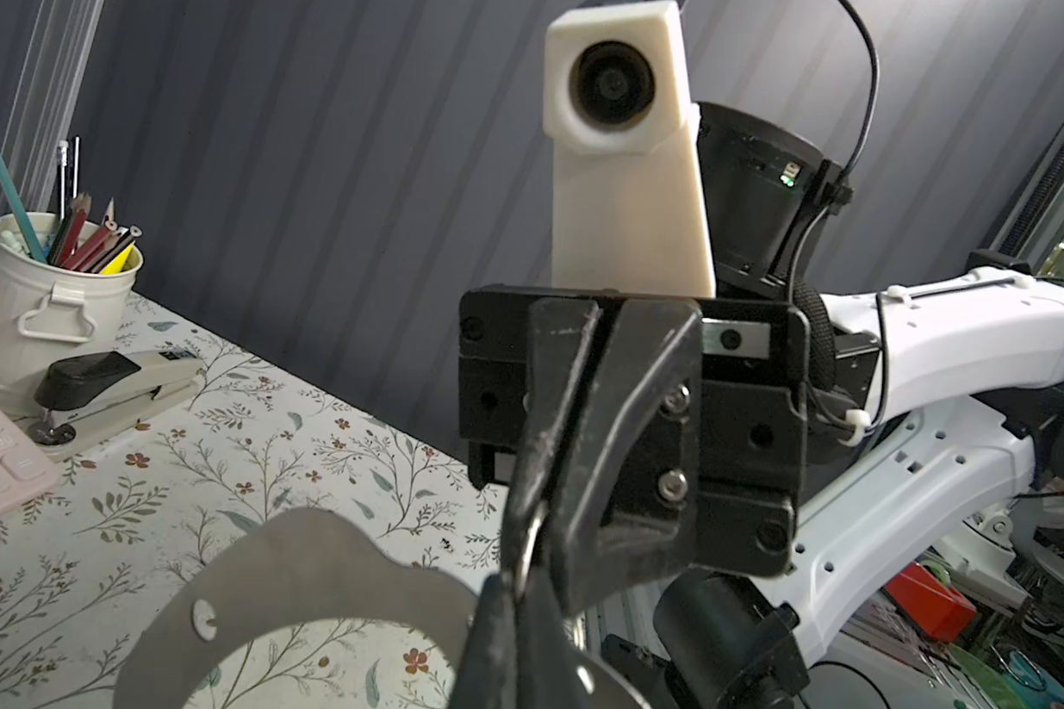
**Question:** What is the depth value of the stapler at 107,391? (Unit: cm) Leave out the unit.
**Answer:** 42.1

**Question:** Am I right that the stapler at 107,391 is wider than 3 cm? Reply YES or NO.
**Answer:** YES

